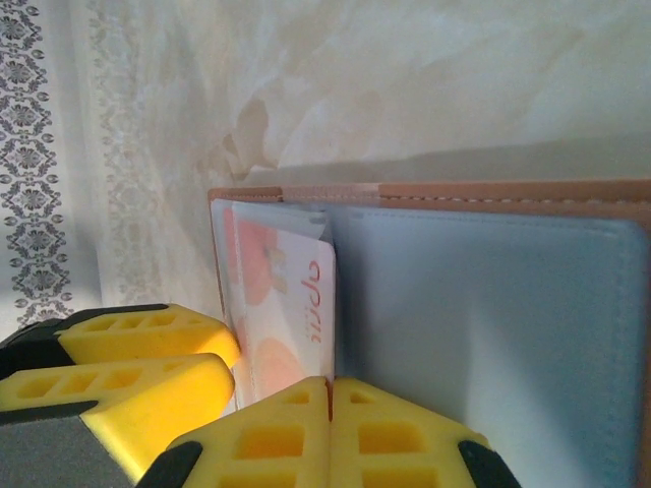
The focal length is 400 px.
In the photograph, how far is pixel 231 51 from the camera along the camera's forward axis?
15.5 centimetres

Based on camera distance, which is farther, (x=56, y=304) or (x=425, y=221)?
(x=56, y=304)

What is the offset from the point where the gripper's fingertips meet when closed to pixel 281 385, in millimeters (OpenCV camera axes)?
(-15, 8, 32)

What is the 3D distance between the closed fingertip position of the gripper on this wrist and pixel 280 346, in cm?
3.1

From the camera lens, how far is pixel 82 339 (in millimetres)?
144

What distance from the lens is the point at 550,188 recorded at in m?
0.064

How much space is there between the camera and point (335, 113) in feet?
0.354

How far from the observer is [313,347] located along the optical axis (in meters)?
0.102

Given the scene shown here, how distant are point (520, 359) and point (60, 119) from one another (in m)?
0.714

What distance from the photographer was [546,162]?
0.065 meters

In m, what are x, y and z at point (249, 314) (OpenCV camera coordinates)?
(-0.026, 0.023, 0.138)

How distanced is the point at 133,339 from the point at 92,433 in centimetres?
4.6

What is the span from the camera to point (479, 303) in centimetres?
7.1

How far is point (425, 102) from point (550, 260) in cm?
4.2

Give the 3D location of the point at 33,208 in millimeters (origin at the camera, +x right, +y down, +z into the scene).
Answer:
(-429, -58, 580)

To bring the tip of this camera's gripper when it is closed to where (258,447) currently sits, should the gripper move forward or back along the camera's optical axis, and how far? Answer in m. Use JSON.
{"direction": "back", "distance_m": 0.022}

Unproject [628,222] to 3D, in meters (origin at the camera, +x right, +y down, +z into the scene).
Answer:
(0.041, -0.004, 0.054)

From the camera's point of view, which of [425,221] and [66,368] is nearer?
[425,221]

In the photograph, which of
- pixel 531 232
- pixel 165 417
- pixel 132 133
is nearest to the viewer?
pixel 531 232

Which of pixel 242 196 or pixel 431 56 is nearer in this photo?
pixel 431 56

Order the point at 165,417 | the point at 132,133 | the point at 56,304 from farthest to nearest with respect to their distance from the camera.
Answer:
the point at 56,304
the point at 132,133
the point at 165,417

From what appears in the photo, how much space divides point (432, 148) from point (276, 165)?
6.6 centimetres

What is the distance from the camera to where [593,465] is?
0.061 metres

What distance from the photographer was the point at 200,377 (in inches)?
4.73

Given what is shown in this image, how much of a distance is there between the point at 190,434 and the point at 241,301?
0.078m

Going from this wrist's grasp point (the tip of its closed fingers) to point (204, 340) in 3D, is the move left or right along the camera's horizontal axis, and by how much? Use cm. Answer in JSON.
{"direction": "left", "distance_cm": 4.5}

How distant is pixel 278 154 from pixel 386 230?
62 mm
